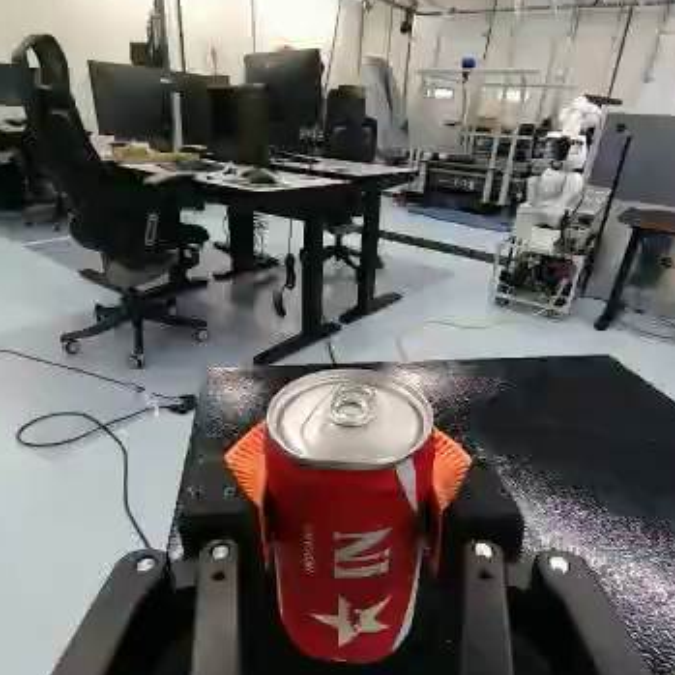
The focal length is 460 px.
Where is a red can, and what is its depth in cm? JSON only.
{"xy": [351, 432], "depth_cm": 14.7}
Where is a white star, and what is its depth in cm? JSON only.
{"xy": [366, 621], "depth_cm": 16.9}
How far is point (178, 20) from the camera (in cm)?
518.3
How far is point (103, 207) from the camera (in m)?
1.745
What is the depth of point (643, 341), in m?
2.674
